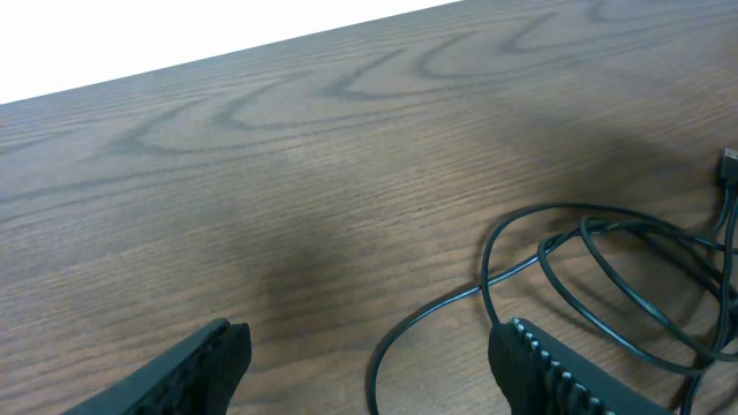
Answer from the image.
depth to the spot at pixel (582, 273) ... 27.0 cm
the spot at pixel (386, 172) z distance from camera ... 31.8 cm
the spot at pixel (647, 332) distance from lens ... 24.8 cm
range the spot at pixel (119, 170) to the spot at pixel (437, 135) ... 27.9 cm
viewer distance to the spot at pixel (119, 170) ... 31.8 cm
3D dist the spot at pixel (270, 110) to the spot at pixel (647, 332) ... 35.0 cm
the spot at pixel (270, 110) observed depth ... 35.8 cm
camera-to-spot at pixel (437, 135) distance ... 34.2 cm
